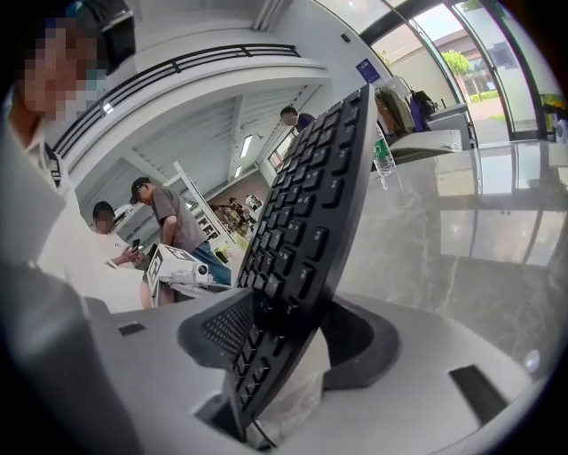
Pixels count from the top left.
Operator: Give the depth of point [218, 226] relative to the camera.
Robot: 4.6 ft.
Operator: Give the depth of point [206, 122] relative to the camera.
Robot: 6.5 ft.
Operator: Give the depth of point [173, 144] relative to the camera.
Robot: 6.2 ft.
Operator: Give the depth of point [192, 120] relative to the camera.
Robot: 5.6 ft.
